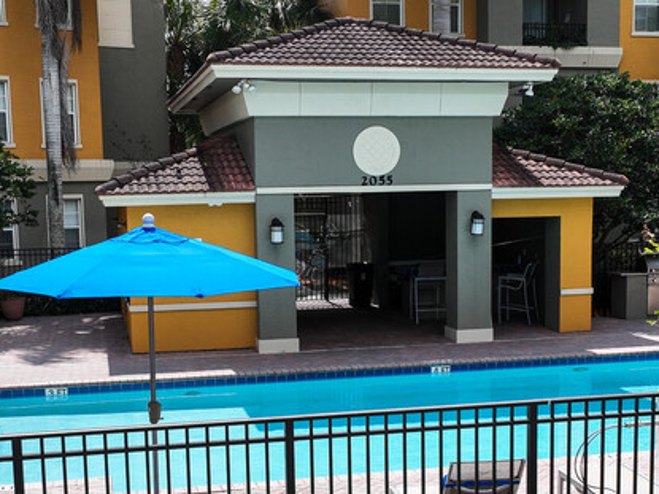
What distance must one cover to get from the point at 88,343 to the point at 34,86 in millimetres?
10029

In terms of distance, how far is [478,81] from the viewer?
17737mm

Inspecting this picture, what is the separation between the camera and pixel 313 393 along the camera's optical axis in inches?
590

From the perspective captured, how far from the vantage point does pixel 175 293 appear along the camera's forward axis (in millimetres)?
9039

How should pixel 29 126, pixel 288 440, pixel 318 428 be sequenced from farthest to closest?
pixel 29 126 > pixel 318 428 > pixel 288 440

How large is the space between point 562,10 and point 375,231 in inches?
438

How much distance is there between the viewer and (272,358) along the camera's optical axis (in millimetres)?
16883

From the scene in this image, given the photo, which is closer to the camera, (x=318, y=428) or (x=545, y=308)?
(x=318, y=428)

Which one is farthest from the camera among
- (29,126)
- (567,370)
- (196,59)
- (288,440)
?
(196,59)

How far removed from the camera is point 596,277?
892 inches

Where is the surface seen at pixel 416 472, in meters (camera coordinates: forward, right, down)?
(9.97, 0.93, 2.39)

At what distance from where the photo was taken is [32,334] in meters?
20.5

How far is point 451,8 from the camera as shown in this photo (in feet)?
99.3

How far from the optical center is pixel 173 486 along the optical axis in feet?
32.2

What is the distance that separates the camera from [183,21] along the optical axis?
3254cm

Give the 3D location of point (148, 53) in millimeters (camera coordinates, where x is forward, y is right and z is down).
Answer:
(29849, -5490, -5830)

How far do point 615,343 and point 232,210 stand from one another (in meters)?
7.47

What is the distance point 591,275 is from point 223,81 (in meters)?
8.86

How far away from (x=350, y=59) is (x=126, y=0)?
46.7ft

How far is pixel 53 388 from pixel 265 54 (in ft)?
22.2

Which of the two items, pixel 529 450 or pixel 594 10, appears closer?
pixel 529 450

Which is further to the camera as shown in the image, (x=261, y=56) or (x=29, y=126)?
(x=29, y=126)

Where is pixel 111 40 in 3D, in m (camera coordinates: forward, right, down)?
(29.24, -6.46, -6.08)
